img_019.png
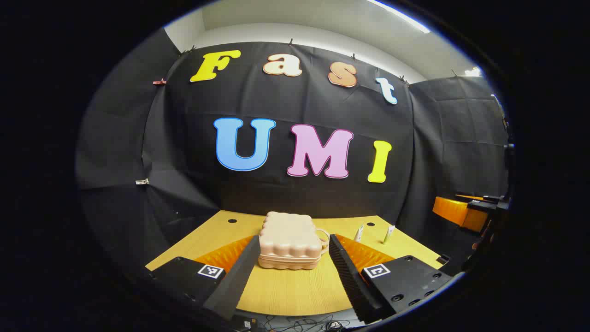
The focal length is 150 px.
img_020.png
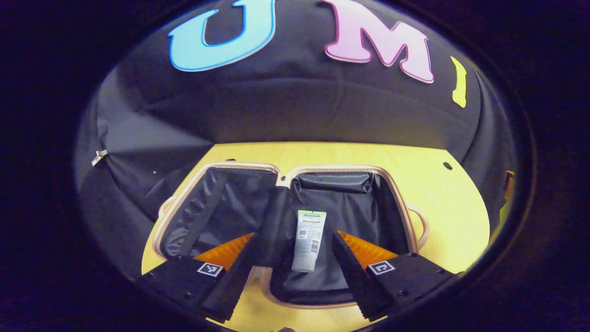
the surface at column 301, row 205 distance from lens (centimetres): 31
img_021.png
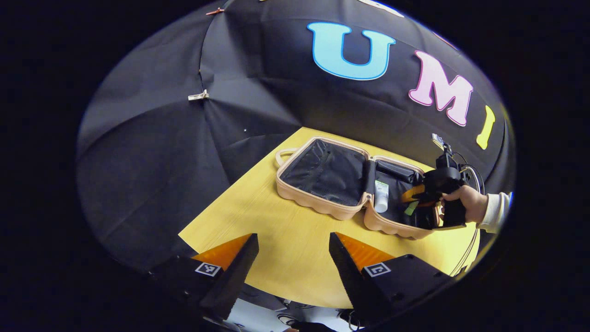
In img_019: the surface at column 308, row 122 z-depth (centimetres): 75
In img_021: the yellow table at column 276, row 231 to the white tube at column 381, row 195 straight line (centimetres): 29
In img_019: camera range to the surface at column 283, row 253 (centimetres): 40
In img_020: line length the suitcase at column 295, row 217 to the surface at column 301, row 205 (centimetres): 4
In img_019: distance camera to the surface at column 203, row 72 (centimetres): 61
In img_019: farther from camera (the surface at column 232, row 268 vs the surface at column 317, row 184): surface at column 317, row 184
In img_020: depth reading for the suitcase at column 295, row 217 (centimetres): 27
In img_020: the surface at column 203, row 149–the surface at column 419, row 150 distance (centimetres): 95
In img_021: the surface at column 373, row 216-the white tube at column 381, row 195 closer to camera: surface at column 373, row 216
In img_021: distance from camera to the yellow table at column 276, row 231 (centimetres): 30
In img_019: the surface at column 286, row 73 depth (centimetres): 71
